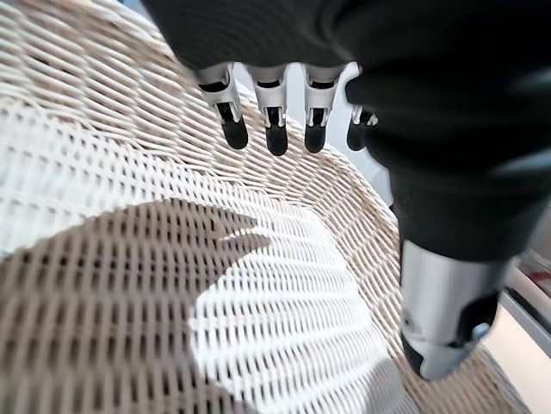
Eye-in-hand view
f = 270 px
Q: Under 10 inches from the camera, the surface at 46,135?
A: Yes.
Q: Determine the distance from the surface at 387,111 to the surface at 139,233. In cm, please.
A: 12.5 centimeters
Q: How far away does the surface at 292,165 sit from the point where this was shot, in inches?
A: Somewhere near 9.7 inches.
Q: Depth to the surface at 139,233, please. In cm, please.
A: Roughly 13.5 centimeters.
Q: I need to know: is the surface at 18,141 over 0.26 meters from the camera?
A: No.
